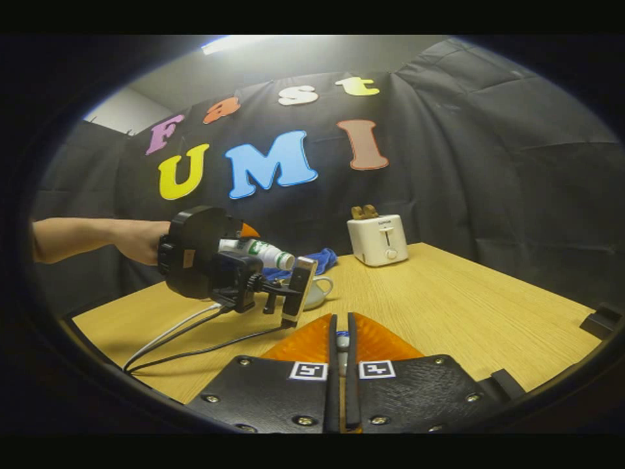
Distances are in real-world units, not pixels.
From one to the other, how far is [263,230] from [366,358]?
2.491 feet

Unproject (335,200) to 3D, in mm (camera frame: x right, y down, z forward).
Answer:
(82, -140, 755)

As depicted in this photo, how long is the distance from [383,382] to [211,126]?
112.7cm

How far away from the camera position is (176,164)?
83.4 centimetres

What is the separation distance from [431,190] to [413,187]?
0.073m

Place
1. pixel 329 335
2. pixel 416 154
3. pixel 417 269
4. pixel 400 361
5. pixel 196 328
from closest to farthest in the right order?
pixel 400 361, pixel 329 335, pixel 196 328, pixel 417 269, pixel 416 154

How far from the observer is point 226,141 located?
798 mm

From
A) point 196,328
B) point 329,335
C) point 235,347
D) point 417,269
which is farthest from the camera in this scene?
point 417,269

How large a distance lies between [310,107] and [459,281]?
85.6cm

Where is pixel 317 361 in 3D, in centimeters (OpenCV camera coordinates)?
(0.2, 6.3, 7.9)

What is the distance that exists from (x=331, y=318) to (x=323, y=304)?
0.251 metres

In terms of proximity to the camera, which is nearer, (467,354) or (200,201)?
(467,354)

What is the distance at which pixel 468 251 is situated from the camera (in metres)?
0.615

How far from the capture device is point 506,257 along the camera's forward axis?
1.586 feet

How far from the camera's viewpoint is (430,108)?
58.8cm

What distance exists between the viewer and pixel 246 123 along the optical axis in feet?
2.585

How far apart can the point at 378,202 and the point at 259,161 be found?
0.481 m

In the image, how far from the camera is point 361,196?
746 mm

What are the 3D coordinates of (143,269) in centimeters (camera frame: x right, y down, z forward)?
(-83.8, 16.4, 79.4)

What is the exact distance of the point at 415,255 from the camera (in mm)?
568

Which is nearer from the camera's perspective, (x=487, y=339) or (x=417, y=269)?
(x=487, y=339)

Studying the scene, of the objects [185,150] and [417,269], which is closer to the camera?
[417,269]

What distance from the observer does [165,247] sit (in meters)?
0.174
